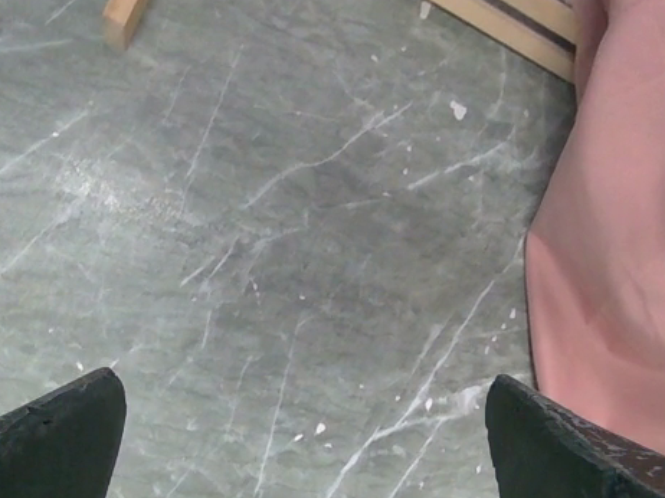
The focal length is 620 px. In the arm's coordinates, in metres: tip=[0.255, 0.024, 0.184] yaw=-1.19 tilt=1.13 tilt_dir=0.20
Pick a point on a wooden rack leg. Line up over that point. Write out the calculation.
Wooden rack leg: pixel (133, 0)
Going straight down, the gripper lands at: (190, 412)
Gap right in the picture ≈ -0.045 m
Gap up in the picture ≈ 0.205 m
Picture right, in the arm's axes = (cos(yaw), sin(yaw)) = (cos(-1.19), sin(-1.19)) = (0.372, -0.928)
Picture up, in the arm's axes = (-sin(yaw), cos(yaw)) = (0.928, 0.372)
Move = gap right * picture right + gap up * picture up = -0.045 * (0.372, -0.928) + 0.205 * (0.928, 0.372) = (0.173, 0.118) m
New position = tip + move = (0.255, 0.024) + (0.173, 0.118) = (0.428, 0.142) m
Distance to move = sqrt(0.173^2 + 0.118^2) = 0.209 m
Lined up already (within 0.02 m)? 0.209 >= 0.02, so no
